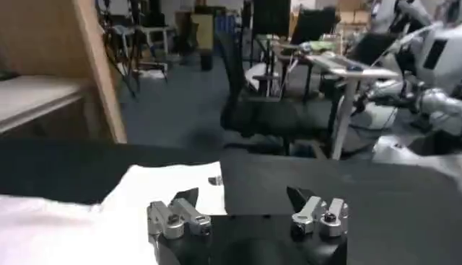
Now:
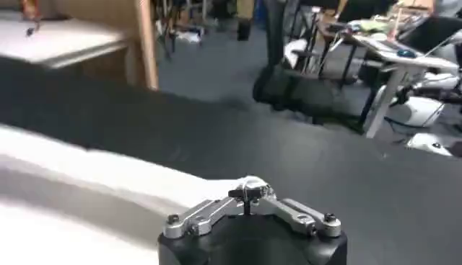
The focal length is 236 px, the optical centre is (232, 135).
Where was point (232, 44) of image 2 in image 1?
[196, 75]
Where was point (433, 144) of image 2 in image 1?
[395, 145]
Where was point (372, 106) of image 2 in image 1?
[336, 117]
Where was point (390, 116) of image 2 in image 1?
[355, 123]
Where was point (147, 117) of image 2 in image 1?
[104, 175]
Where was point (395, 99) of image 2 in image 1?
[354, 108]
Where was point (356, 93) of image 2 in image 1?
[320, 106]
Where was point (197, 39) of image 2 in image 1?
[161, 76]
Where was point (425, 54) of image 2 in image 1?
[370, 66]
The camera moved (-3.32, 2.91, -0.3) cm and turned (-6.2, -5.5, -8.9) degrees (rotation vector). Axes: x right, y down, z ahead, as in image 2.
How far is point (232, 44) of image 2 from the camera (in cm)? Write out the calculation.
Match in image 1: (196, 75)
Lens distortion: small
Without the rotation = (196, 75) rotated by (6.2, 5.5, 8.9) degrees = (230, 44)
Disparity in x = 230 - 232 = -2 px, too small to triangulate
Depth ≈ 472.6 cm
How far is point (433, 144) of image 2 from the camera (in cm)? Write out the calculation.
Match in image 1: (395, 145)
Lens distortion: small
Without the rotation = (395, 145) rotated by (6.2, 5.5, 8.9) degrees = (428, 148)
Disparity in x = 428 - 433 = -5 px, too small to triangulate
Depth ≈ 156.7 cm
